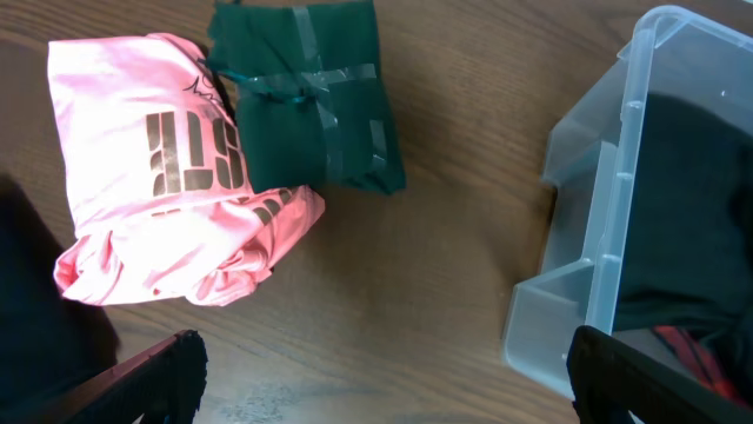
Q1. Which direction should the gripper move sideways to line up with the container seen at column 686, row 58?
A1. right

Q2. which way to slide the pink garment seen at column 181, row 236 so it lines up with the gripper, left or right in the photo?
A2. right

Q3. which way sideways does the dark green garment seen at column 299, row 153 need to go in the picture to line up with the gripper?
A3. right

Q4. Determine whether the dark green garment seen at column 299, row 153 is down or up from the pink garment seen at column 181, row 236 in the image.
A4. up

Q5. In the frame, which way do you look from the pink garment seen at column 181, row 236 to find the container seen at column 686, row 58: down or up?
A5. up

